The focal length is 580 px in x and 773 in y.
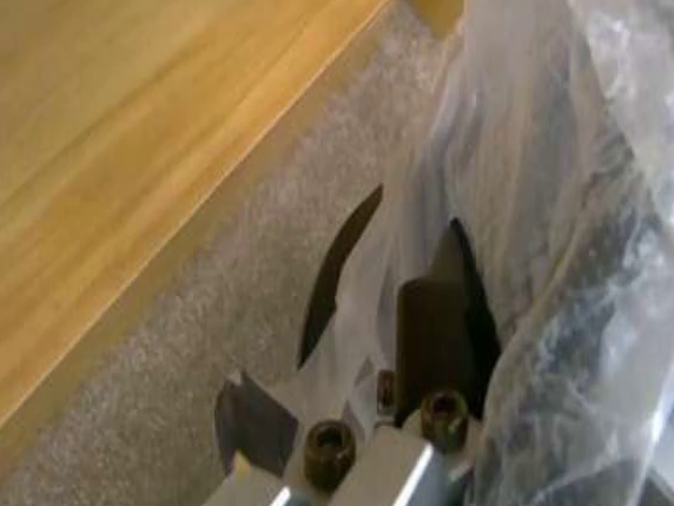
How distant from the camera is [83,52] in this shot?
349 mm

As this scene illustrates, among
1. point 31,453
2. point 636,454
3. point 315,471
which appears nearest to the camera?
point 636,454

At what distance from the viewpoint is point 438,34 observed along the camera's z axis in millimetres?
566

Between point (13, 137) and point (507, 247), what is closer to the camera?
point (507, 247)

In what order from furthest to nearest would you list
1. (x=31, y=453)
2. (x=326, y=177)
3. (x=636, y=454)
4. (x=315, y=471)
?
(x=326, y=177), (x=31, y=453), (x=315, y=471), (x=636, y=454)

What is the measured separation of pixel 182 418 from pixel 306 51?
8.11 inches

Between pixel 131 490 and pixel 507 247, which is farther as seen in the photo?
pixel 131 490

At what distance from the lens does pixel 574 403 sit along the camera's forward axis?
8.3cm

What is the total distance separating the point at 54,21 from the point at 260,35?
11.8cm

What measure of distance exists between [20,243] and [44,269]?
0.01 m

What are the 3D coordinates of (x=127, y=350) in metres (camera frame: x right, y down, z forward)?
(-0.138, 0.049, 0.405)

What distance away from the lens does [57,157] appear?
0.33 meters

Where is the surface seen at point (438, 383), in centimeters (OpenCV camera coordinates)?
(2.1, 2.0, 11.4)

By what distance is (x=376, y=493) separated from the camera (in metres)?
0.09

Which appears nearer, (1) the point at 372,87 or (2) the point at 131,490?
(2) the point at 131,490

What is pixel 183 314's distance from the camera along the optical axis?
1.386 ft

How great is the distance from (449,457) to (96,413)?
1.118ft

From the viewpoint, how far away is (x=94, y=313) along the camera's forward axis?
1.037ft

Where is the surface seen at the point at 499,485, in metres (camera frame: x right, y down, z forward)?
(0.026, 0.028, 0.088)

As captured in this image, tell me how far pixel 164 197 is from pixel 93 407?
123 mm

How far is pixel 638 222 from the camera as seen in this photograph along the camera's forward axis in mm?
82

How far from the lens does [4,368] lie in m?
0.29
